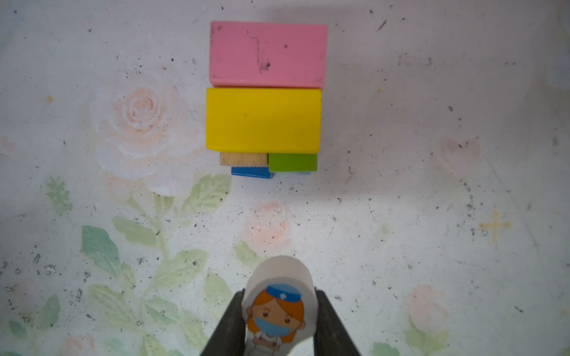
How far back from the lens is the pink brick at (260, 55)?
[1] 0.10 m
[2] 0.29 m
[3] 0.17 m
[4] 0.50 m
[1] 0.10 m

distance camera the green brick at (283, 162)
[1] 0.12 m
[2] 0.18 m
[3] 0.42 m
[4] 0.28 m
[1] 0.12 m

what is distance of the yellow brick at (258, 120) to the camera
[1] 0.10 m
[2] 0.15 m
[3] 0.34 m
[4] 0.23 m
[1] 0.10 m

